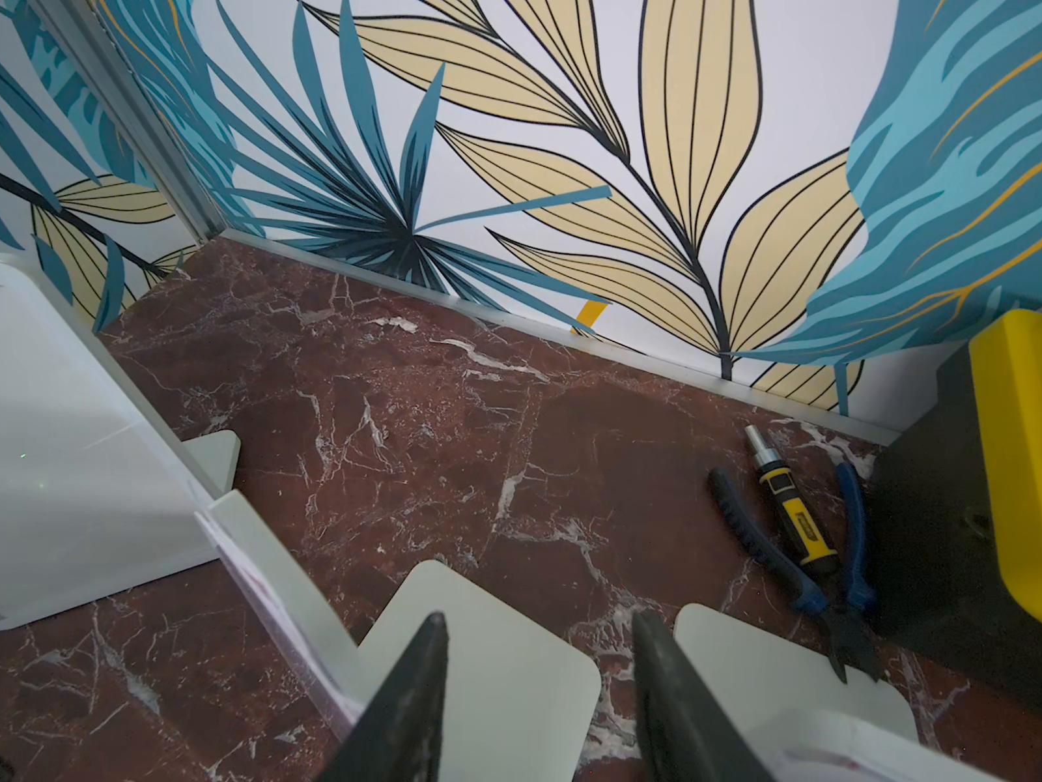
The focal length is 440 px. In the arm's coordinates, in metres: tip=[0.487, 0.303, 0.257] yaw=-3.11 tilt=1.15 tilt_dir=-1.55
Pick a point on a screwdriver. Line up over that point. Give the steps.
Screwdriver: at (815, 552)
Spot straight below the gripper: (530, 722)
Error right in the picture ≈ 0.202 m
Error up in the picture ≈ 0.092 m
Picture right, in the arm's axes = (cos(yaw), sin(yaw)) = (cos(-3.11), sin(-3.11)) = (-1.000, -0.032)
Picture up, in the arm's axes = (-sin(yaw), cos(yaw)) = (0.032, -1.000)
Move = error right * picture right + error up * picture up = 0.202 * (-1.000, -0.032) + 0.092 * (0.032, -1.000) = (-0.199, -0.098) m
Target = tip + move = (0.487, 0.303) + (-0.199, -0.098) = (0.288, 0.205) m
Length of the move = sqrt((-0.199)^2 + (-0.098)^2) = 0.222 m
Already lined up (within 0.02 m)? 0.222 >= 0.02, so no
